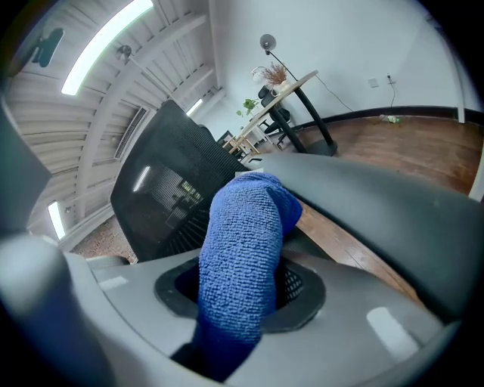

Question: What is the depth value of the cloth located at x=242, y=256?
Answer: 0.05 m

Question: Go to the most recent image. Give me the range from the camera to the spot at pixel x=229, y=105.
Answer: 3.97 m

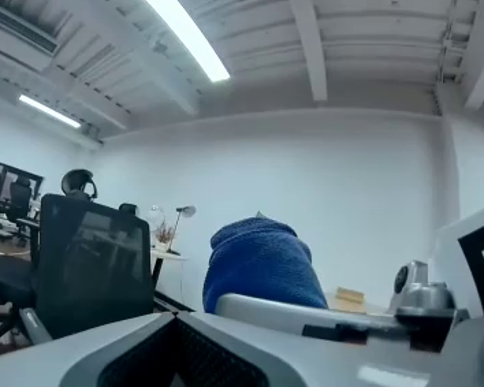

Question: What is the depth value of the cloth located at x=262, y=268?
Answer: 0.14 m

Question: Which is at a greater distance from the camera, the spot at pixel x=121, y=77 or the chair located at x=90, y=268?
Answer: The spot at pixel x=121, y=77

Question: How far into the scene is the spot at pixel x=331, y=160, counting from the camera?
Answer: 2.27 m

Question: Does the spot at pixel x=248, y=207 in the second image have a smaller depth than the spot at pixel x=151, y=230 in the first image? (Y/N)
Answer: N

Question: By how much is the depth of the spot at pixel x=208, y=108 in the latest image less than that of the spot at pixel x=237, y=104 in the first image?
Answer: 0.53 m

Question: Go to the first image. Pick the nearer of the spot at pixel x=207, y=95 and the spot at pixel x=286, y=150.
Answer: The spot at pixel x=286, y=150

